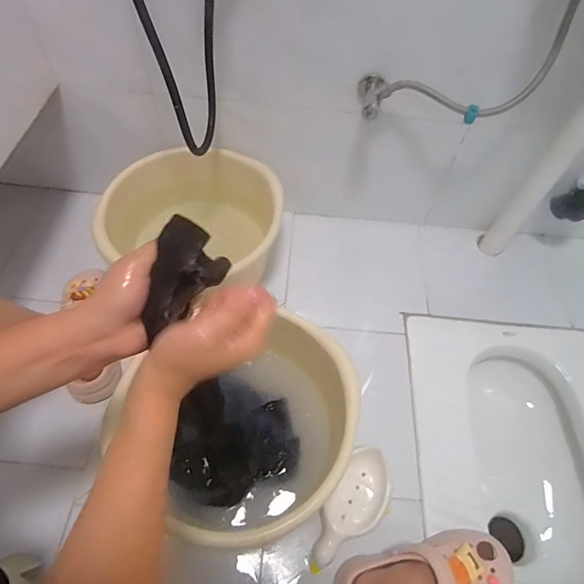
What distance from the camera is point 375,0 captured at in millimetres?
647

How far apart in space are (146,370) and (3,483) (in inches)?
22.36

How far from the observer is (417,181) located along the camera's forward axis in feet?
3.064

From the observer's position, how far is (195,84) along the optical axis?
30.49 inches

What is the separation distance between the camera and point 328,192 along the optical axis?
986 mm

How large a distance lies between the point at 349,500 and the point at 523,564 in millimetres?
411

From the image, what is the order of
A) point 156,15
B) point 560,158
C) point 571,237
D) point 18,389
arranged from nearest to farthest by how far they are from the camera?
1. point 18,389
2. point 156,15
3. point 560,158
4. point 571,237

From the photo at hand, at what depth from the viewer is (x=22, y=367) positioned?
0.998ft

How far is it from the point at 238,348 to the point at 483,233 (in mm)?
863

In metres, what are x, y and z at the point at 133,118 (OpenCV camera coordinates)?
(-0.339, -0.372, 0.878)

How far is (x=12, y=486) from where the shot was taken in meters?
0.669

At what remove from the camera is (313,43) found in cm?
70.7

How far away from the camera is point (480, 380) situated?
0.874 m

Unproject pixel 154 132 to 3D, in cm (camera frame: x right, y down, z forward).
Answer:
(-31.2, -36.3, 93.4)

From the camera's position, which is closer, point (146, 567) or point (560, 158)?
point (146, 567)

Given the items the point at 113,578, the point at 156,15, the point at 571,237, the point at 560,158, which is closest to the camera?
the point at 113,578

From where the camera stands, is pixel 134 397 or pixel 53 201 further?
pixel 53 201

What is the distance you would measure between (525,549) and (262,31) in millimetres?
1068

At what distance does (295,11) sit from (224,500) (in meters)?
0.773

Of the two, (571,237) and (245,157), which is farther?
(571,237)

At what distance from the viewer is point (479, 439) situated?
2.796 feet

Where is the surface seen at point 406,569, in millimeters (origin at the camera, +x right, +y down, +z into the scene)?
(152, 370, 563)

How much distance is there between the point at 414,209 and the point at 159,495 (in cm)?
87.4
